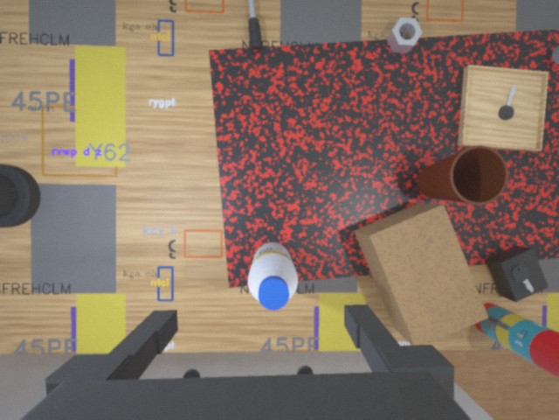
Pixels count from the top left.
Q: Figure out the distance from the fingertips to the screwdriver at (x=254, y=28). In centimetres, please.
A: 40.0
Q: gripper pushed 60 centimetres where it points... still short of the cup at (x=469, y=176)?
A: No.
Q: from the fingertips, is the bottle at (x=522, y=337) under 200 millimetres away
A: No.
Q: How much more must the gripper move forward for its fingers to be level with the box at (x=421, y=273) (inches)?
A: 8.2
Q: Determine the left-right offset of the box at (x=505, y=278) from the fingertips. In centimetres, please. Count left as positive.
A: -34.4
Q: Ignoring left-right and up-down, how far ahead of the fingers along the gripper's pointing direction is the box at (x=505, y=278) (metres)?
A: 0.251
